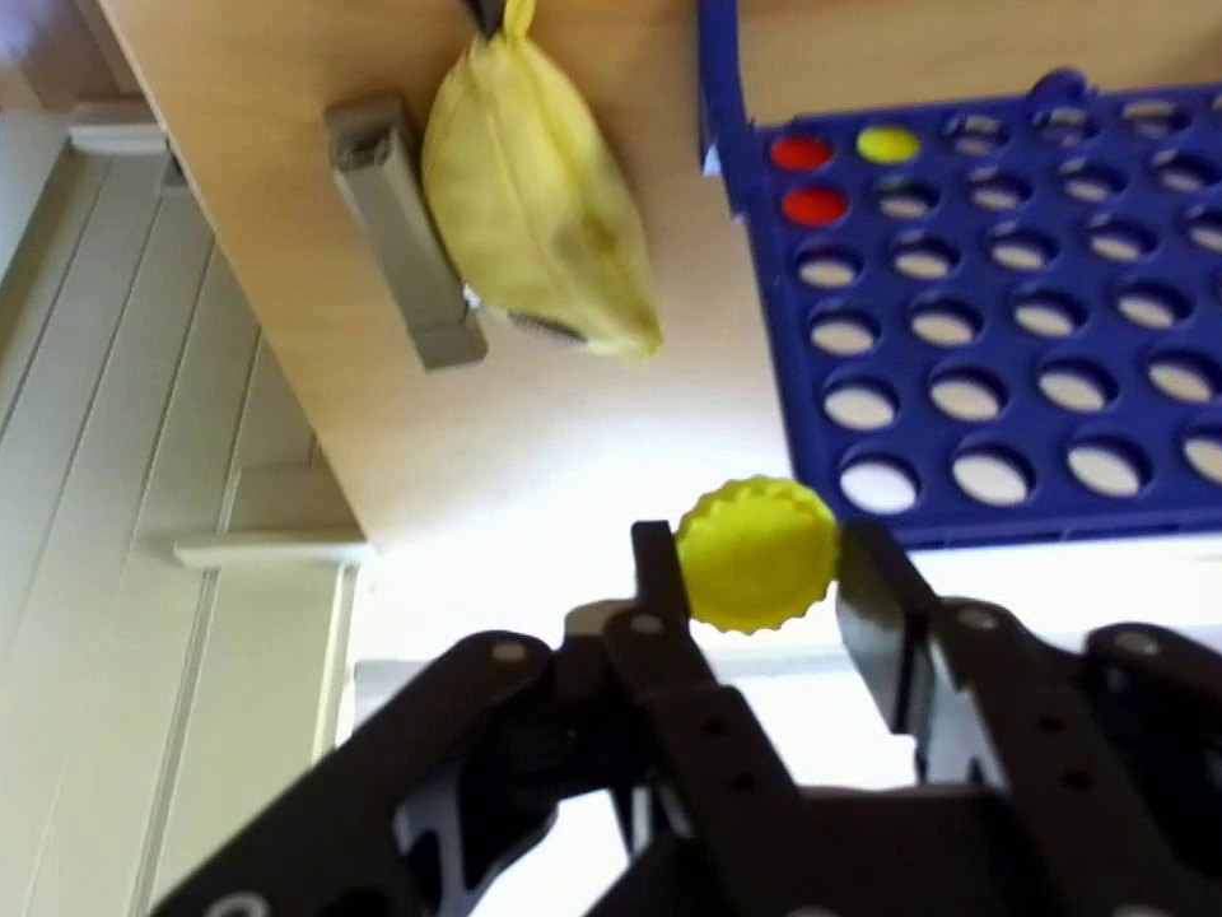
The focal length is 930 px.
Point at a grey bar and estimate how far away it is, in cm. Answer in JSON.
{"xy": [402, 237], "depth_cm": 44.1}
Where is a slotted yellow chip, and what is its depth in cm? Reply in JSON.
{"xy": [886, 143], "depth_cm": 37.6}
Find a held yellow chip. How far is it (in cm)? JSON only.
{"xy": [756, 553], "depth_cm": 17.9}
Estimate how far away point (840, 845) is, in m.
0.081
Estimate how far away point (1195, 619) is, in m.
0.857
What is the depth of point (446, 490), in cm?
71.5
